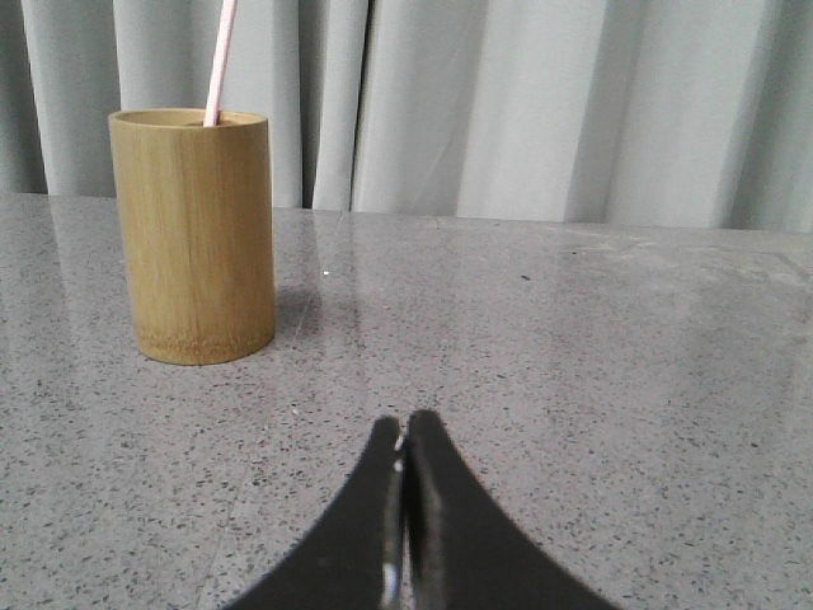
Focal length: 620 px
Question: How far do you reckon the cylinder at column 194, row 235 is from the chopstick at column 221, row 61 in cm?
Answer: 10.4

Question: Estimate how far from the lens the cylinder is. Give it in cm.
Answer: 31.7

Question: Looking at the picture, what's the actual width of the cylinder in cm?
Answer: 7.5

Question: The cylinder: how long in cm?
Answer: 14.8

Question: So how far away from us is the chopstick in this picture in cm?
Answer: 34.8

